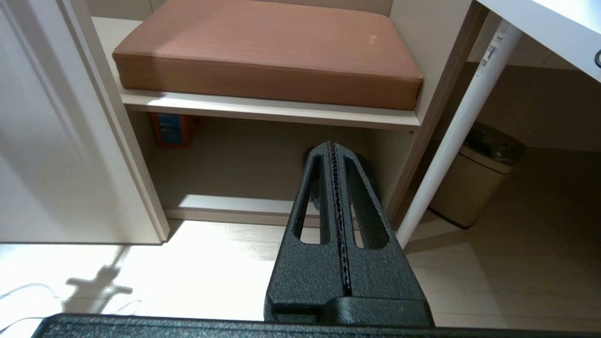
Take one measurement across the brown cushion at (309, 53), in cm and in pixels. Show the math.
Actual span ≈ 65.8 cm
Edges: (124, 39), (414, 62)
Apparent span = √((414 − 124)² + (62 − 39)²) = 291 px
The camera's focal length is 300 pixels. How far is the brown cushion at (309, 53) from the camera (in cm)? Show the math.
Distance from the camera = focal length × actual span / apparent span = 300 × 65.8 / 291 = 67.8 cm
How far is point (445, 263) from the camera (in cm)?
91.2
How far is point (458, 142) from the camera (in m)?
0.609
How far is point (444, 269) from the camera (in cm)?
89.7
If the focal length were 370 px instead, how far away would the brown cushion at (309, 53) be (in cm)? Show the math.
Distance from the camera = focal length × actual span / apparent span = 370 × 65.8 / 291 = 83.7 cm
